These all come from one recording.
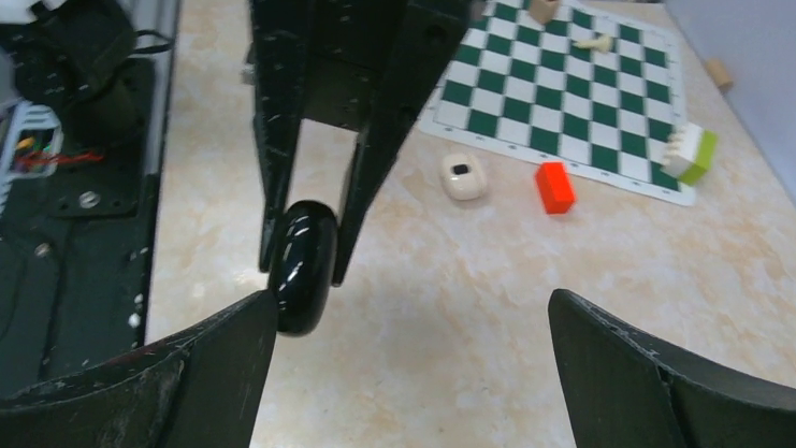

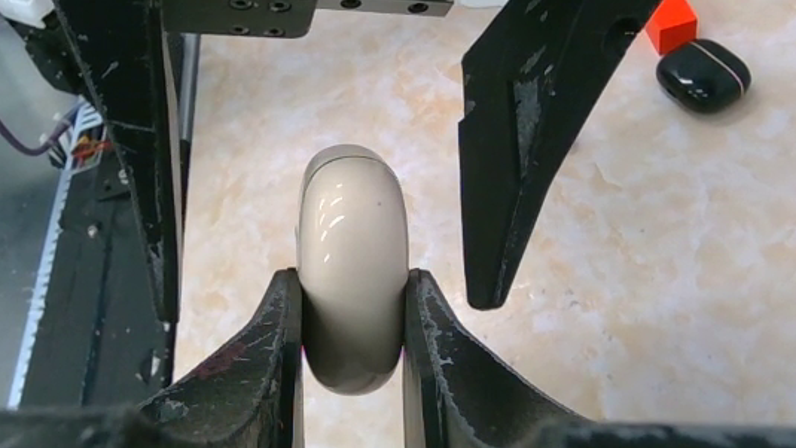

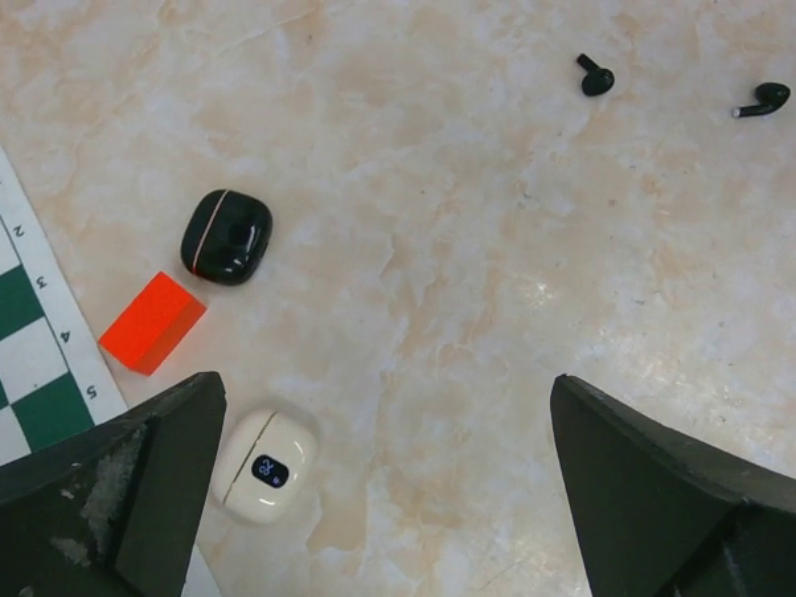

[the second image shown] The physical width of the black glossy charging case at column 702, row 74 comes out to 0.051 meters.
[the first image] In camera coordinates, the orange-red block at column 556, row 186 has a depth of 0.478 meters.
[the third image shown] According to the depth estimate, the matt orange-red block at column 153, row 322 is 0.299 meters from the camera.
